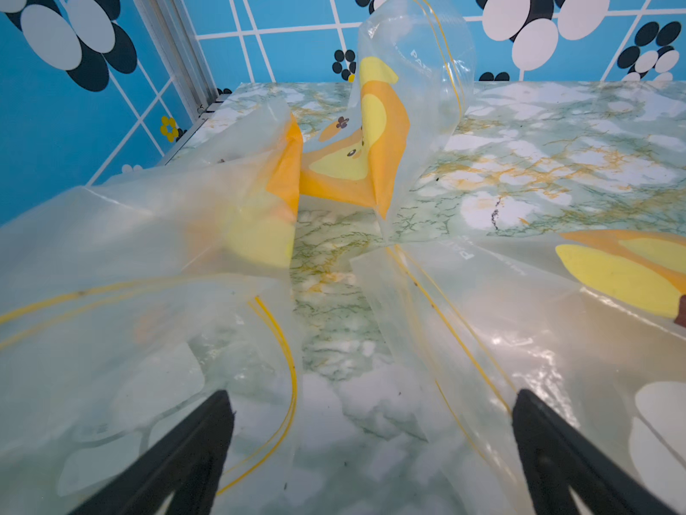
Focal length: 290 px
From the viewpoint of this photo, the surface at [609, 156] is 0.26 m away.
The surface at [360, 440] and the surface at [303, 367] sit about 0.05 m from each other.
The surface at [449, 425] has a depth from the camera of 0.15 m.
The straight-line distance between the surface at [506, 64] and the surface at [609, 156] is 0.20 m.
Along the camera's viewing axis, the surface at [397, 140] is 0.18 m out.
